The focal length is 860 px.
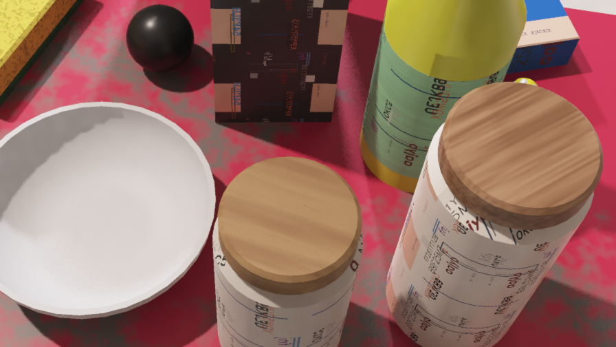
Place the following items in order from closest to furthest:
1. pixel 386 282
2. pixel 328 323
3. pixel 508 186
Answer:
pixel 508 186, pixel 328 323, pixel 386 282

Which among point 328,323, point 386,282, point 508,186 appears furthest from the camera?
point 386,282

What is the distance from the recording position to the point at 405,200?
0.481 metres

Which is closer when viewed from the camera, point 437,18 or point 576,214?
point 576,214

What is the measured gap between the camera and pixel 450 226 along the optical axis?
13.33 inches

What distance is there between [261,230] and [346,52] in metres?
0.232

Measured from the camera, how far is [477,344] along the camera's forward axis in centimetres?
41.6

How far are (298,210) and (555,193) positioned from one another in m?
0.098

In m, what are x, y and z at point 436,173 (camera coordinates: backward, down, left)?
(-0.340, 0.000, -0.051)

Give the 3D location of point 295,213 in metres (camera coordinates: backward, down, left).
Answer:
(-0.336, 0.016, 0.005)

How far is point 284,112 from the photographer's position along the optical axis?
0.496 m

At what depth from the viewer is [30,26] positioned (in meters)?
0.497

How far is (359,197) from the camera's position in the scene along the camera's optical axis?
0.480 m

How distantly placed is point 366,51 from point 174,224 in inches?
6.73

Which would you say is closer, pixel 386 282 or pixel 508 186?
pixel 508 186

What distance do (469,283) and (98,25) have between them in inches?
11.75

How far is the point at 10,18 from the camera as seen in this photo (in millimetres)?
499

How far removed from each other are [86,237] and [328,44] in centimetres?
16.2

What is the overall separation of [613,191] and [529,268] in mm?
172

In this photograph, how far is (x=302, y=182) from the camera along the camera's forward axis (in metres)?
0.344

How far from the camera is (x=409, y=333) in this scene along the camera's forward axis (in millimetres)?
428

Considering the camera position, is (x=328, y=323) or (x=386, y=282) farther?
(x=386, y=282)

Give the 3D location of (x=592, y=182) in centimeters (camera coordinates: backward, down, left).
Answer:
(-32.2, 0.3, -10.7)
